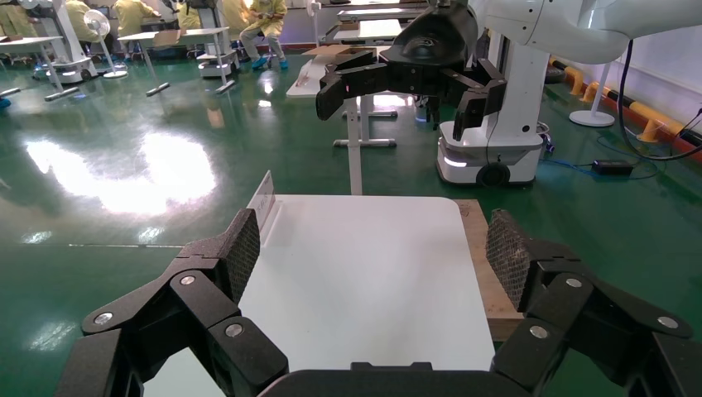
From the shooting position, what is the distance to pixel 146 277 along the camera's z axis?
1810 millimetres
